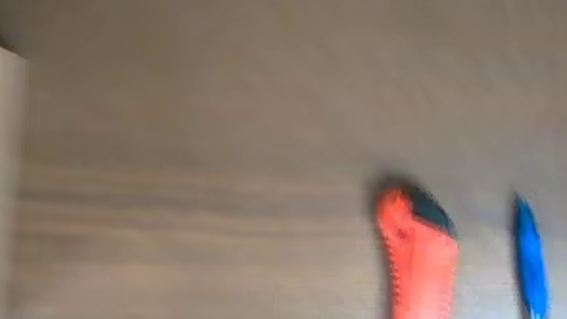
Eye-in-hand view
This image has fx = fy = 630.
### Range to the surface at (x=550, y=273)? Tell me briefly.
I'd estimate 32.3 centimeters.

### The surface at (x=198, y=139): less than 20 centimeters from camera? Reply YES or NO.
NO

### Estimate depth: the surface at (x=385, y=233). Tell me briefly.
Looks like 31.4 centimeters.

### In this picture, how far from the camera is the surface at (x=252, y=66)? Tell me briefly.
The camera is 32.1 centimeters from the surface at (x=252, y=66).

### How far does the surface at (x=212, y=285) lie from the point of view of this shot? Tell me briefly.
That's 32.1 centimeters.

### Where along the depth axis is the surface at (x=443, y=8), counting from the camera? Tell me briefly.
32.1 centimeters or so.

